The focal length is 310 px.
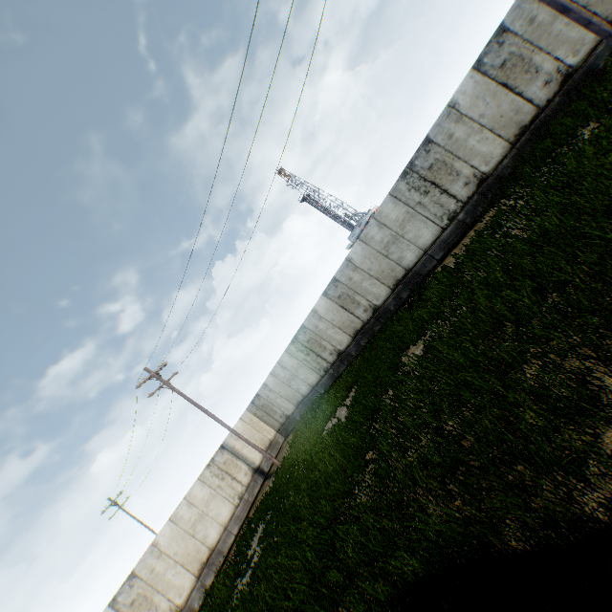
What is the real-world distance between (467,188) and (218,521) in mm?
21082

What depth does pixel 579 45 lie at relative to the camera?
385 inches

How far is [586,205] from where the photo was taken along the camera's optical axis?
5.51m

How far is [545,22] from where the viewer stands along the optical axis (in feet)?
32.2

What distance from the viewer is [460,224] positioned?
42.8 ft

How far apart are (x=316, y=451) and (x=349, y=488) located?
16.1 feet

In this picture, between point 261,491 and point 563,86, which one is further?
point 261,491

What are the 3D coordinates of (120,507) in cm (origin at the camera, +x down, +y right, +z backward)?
(1901, -1748, -2891)

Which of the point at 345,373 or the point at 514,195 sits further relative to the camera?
the point at 345,373

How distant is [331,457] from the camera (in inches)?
403

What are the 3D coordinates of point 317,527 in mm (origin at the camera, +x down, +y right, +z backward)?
(5477, 296, -7570)

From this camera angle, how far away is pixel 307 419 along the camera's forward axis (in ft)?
58.3

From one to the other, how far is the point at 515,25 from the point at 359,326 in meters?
13.0

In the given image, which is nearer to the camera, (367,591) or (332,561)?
(367,591)

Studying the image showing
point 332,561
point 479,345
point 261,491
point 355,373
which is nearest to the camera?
point 332,561

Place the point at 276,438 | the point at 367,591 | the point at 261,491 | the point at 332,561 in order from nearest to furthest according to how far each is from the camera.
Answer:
1. the point at 367,591
2. the point at 332,561
3. the point at 261,491
4. the point at 276,438

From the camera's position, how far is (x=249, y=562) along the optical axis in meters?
12.0

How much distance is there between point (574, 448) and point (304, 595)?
5776mm

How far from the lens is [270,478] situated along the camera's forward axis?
63.4 feet

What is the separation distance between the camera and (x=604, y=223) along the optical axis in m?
5.10

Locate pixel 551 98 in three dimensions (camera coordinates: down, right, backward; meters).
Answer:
(-7.11, 8.42, -10.51)

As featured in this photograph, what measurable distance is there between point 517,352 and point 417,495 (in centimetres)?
312

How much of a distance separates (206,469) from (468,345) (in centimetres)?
1819
